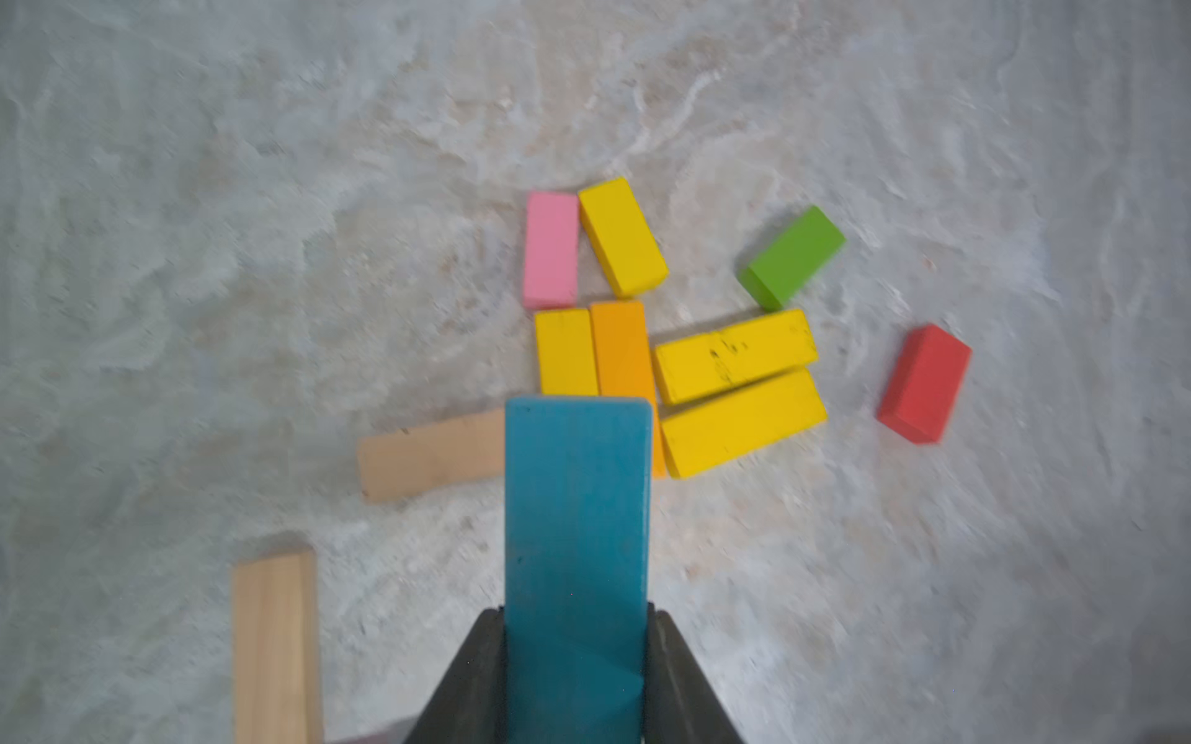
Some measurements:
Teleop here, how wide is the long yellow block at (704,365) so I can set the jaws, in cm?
2.9
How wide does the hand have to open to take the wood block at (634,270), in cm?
3.2
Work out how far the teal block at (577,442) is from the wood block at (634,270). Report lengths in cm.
16.5
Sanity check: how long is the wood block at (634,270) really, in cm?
6.3
